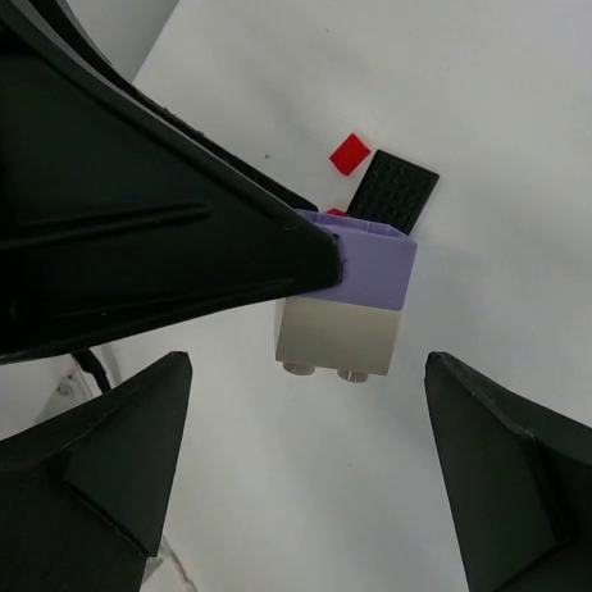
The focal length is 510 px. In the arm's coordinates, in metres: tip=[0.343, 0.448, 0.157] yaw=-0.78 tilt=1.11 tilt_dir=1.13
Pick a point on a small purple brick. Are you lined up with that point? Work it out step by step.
Small purple brick: pixel (376, 253)
Where the gripper would land, going straight down: (306, 363)
Offset right in the picture ~ 0.028 m
Offset up in the picture ~ 0.027 m
Picture right, in the arm's axes = (cos(yaw), sin(yaw)) = (cos(-0.78), sin(-0.78)) = (0.711, -0.703)
Picture up, in the arm's axes = (-sin(yaw), cos(yaw)) = (0.703, 0.711)
Move = offset right * picture right + offset up * picture up = 0.028 * (0.711, -0.703) + 0.027 * (0.703, 0.711) = (0.039, 0.000) m
New position = tip + move = (0.343, 0.448) + (0.039, 0.000) = (0.382, 0.448) m
Distance to move = sqrt(0.039**2 + 0.000**2) = 0.039 m
Lined up (within 0.02 m)? 0.039 >= 0.02, so no
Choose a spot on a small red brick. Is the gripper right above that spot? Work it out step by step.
Small red brick: pixel (353, 150)
Where the gripper would land, going straight down: (306, 363)
Offset right in the picture ~ -0.067 m (measured parallel to the ground, though from here the point appears right of the landing spot)
Offset up in the picture ~ 0.140 m
Picture right, in the arm's axes = (cos(yaw), sin(yaw)) = (cos(-0.78), sin(-0.78)) = (0.711, -0.703)
Picture up, in the arm's axes = (-sin(yaw), cos(yaw)) = (0.703, 0.711)
Move = offset right * picture right + offset up * picture up = -0.067 * (0.711, -0.703) + 0.140 * (0.703, 0.711) = (0.051, 0.147) m
New position = tip + move = (0.343, 0.448) + (0.051, 0.147) = (0.394, 0.595) m
Distance to move = sqrt(0.051**2 + 0.147**2) = 0.156 m
Lined up (within 0.02 m)? 0.156 >= 0.02, so no
